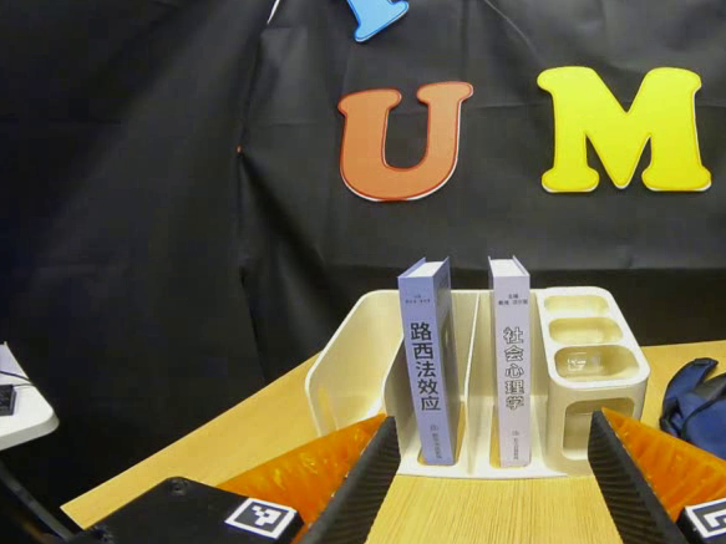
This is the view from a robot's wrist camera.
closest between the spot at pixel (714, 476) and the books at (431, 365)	the spot at pixel (714, 476)
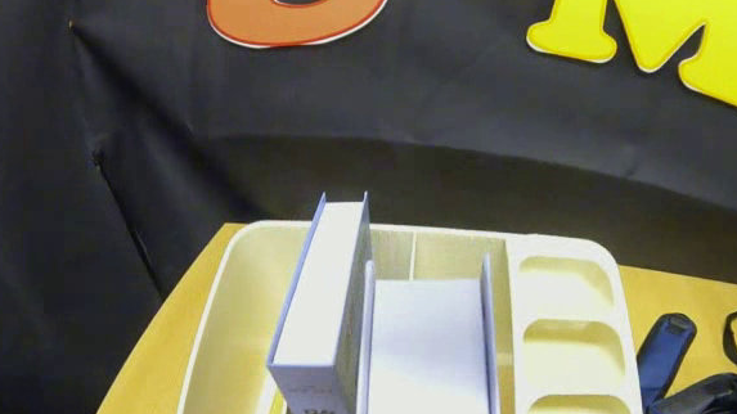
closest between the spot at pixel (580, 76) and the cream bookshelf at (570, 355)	the cream bookshelf at (570, 355)
